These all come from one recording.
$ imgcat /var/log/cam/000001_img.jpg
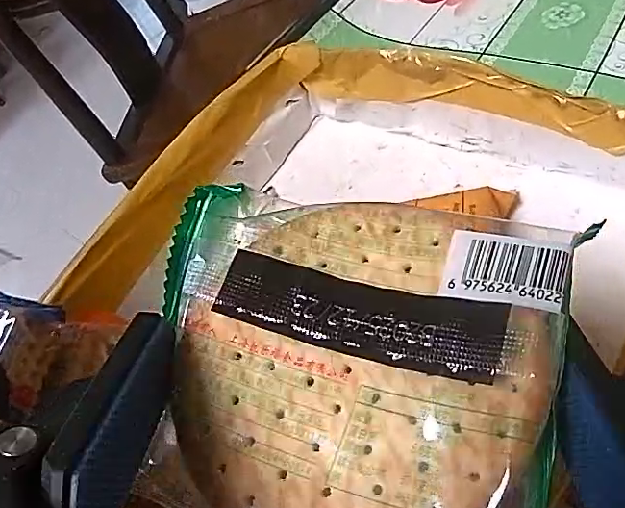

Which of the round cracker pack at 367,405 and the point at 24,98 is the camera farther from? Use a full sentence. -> Of the round cracker pack at 367,405 and the point at 24,98, the one with the larger depth is the point at 24,98.
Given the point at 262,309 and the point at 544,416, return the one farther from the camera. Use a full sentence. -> Between the point at 262,309 and the point at 544,416, the more distant from the lens is the point at 262,309.
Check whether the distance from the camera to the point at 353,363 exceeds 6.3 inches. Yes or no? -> no
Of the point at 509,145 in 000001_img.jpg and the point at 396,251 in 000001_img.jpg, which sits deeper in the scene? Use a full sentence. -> Comparing the point at 509,145 in 000001_img.jpg with the point at 396,251 in 000001_img.jpg, the object at greater depth is the point at 509,145 in 000001_img.jpg.
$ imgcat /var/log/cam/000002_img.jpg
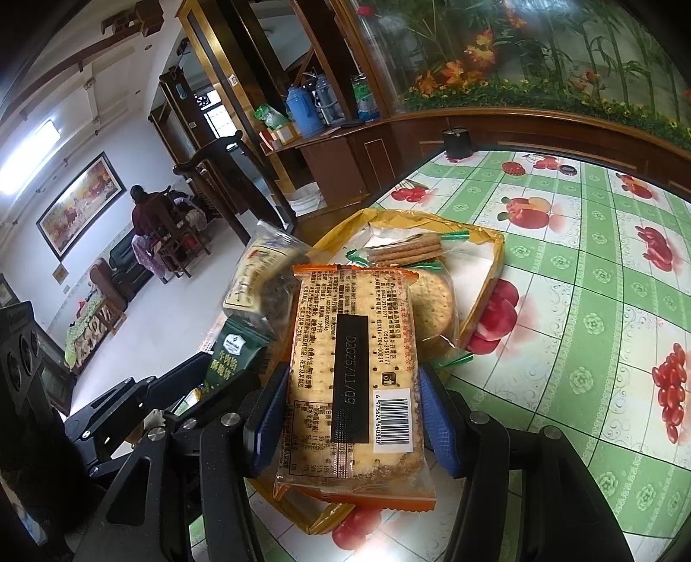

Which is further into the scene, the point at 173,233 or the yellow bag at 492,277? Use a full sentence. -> Of the point at 173,233 and the yellow bag at 492,277, the camera is farther from the point at 173,233.
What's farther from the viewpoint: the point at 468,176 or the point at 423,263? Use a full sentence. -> Between the point at 468,176 and the point at 423,263, the greater distance from the camera belongs to the point at 468,176.
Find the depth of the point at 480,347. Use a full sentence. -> From the viewpoint of this photo, the point at 480,347 is 7.6 inches away.
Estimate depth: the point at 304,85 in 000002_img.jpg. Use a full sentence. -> Looking through the camera, the point at 304,85 in 000002_img.jpg is about 50.9 inches away.
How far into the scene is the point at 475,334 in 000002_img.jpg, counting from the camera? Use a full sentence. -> The point at 475,334 in 000002_img.jpg lies at roughly 8.0 inches from the camera.
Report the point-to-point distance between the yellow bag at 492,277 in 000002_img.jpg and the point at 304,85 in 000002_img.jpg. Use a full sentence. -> As the crow flies, the yellow bag at 492,277 in 000002_img.jpg to the point at 304,85 in 000002_img.jpg is 70.5 inches.
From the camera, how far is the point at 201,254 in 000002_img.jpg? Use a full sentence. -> Seen from the camera, the point at 201,254 in 000002_img.jpg lies at a depth of 113.2 inches.
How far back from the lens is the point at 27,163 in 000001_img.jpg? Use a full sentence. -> The depth of the point at 27,163 in 000001_img.jpg is 85.3 inches.
